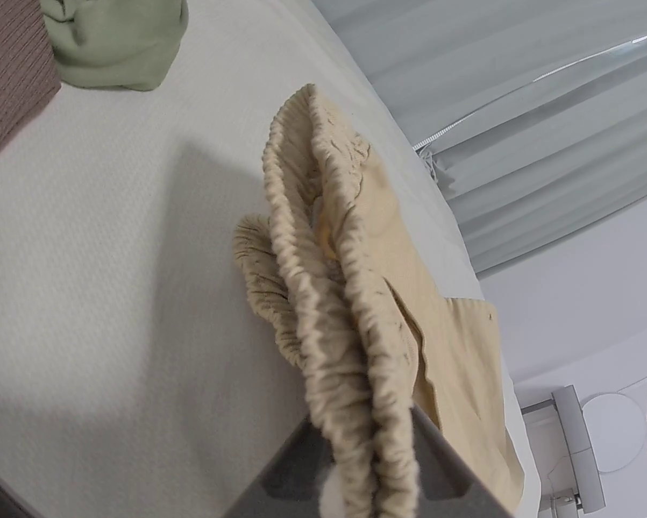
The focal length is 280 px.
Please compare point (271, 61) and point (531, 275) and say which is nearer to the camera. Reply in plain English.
Out of point (271, 61) and point (531, 275), closest to the camera is point (271, 61).

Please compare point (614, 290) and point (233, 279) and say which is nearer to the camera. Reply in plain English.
Out of point (614, 290) and point (233, 279), closest to the camera is point (233, 279).

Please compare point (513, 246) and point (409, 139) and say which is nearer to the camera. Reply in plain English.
Out of point (513, 246) and point (409, 139), closest to the camera is point (409, 139).

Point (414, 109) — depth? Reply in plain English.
Point (414, 109) appears at a camera distance of 41.8 in.

